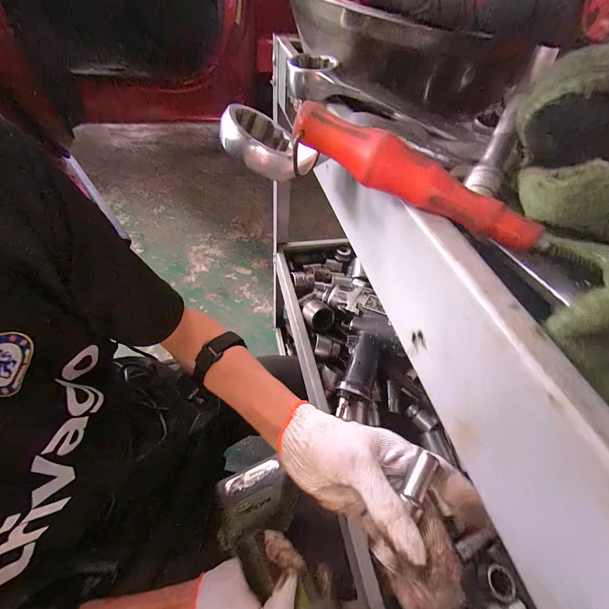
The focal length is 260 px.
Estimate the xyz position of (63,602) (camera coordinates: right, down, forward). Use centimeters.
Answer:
(-23.8, 29.4, 26.1)

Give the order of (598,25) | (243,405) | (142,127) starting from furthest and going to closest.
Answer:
1. (142,127)
2. (243,405)
3. (598,25)

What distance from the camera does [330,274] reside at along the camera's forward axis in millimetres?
580

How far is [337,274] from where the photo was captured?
0.589m

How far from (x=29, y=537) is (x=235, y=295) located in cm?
83.3

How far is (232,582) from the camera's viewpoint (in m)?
0.291

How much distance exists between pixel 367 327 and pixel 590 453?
0.369m

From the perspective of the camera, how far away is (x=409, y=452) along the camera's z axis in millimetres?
214

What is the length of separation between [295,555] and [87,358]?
1.042 ft

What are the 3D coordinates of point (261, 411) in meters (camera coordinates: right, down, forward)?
(-0.042, 0.106, 0.261)

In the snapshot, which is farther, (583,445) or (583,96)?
(583,96)

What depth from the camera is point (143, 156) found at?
4.909 feet

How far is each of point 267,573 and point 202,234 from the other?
117.0 centimetres

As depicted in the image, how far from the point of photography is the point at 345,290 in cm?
47.8

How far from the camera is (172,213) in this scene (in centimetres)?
126.5

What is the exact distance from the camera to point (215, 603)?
272 millimetres

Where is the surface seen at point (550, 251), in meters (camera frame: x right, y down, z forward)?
(0.103, -0.022, 0.110)

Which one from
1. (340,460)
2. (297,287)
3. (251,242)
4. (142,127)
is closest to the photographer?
(340,460)

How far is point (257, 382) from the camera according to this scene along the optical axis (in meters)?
0.282

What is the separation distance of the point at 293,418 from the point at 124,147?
191.0 cm

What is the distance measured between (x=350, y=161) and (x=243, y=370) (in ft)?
0.783

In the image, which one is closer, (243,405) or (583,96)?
(583,96)

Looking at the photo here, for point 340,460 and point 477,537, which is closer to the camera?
point 340,460
